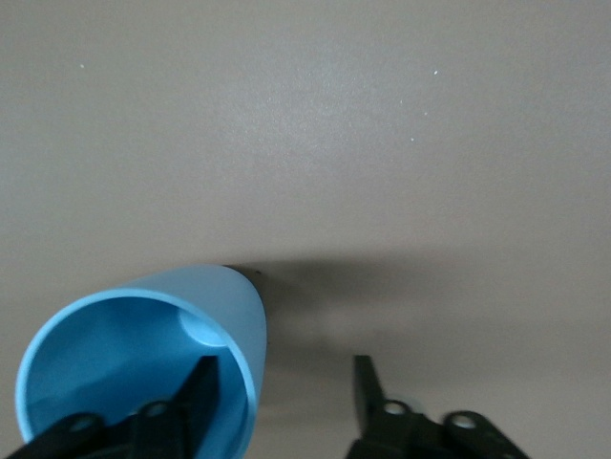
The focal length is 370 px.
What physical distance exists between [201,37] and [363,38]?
8.7 centimetres

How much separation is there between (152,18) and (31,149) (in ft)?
0.326

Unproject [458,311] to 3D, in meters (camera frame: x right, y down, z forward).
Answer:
(0.088, 0.046, 0.217)

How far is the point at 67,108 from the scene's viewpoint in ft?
0.667

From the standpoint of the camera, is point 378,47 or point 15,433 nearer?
point 378,47

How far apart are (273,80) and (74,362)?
161 millimetres

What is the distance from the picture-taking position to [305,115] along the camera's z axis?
0.203m

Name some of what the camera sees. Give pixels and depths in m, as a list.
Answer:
- blue cup (144, 367): 0.173 m

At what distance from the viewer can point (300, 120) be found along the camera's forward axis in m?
0.203

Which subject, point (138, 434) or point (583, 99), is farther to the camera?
point (583, 99)

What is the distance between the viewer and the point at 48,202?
210 mm

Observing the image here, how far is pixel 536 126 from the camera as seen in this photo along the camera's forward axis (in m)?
0.203

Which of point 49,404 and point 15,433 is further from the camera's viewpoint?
point 15,433

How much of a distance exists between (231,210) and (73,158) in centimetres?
9.3

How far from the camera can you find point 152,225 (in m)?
0.212

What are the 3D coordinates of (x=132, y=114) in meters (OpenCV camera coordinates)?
(-0.098, -0.066, 0.204)

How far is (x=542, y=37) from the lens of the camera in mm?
197

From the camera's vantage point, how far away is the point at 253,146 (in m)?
0.206
